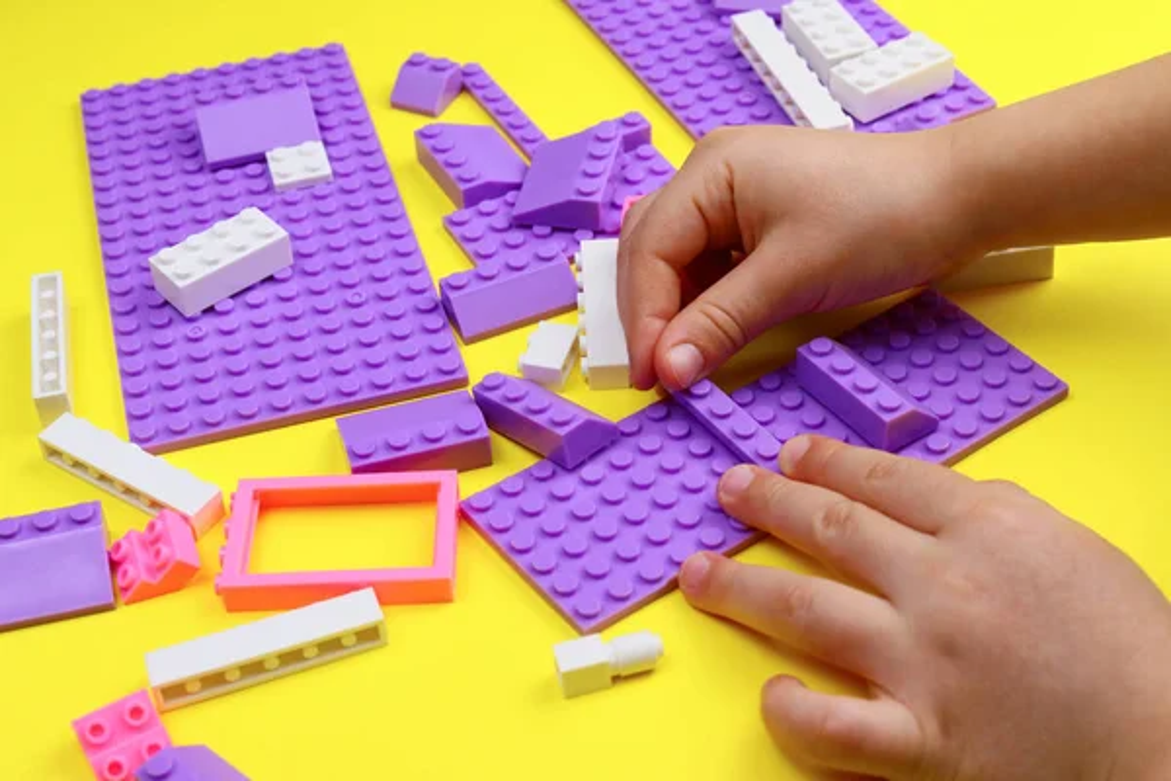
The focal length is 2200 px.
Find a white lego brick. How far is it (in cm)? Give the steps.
Position in the image: (266, 649)
Endpoints: (151, 684), (381, 614)
Span in pixels = sqrt((381 - 151)**2 + (684 - 614)**2) = 240 px
Actual span ~ 4.6 cm
Depth = focal length * actual span / span in pixels = 2200 * 4.6 / 240 = 42.2 cm
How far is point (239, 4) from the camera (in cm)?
62.2
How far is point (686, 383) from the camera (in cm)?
46.3
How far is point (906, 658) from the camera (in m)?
0.400
